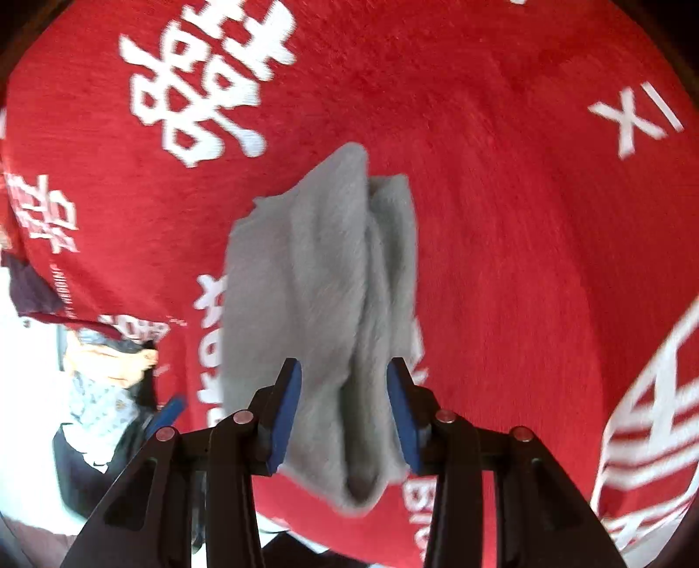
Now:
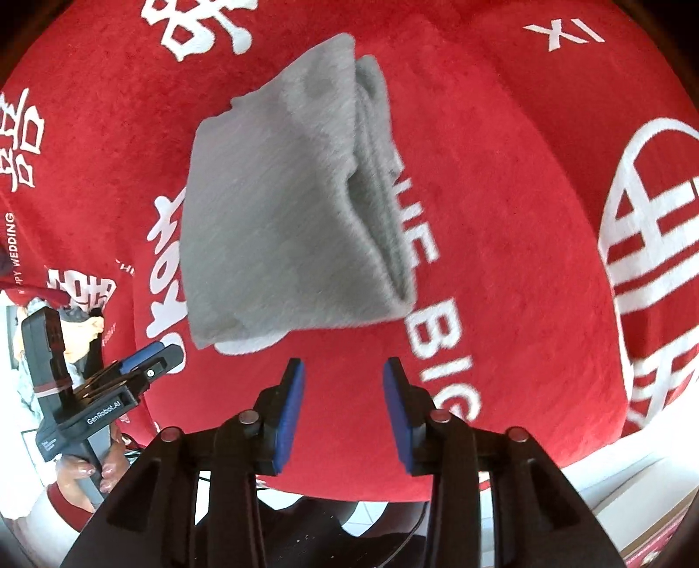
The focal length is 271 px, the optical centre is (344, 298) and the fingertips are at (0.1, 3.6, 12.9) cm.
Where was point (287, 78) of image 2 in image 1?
[298, 213]
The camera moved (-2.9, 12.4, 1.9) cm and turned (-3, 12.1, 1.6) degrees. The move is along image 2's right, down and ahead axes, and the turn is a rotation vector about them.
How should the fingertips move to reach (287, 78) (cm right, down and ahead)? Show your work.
Match in image 1: (298, 213)
Lens distortion: too large to triangulate
Estimated depth ≈ 16.9 cm
Right of the camera ≈ -4.9 cm
Down from the camera ≈ -18.6 cm
Offset = (right, down, depth) - fingertips = (-4.9, -18.6, 16.9) - (0.1, 3.6, 12.9) = (-5.0, -22.2, 4.0) cm
Between the fingers? no
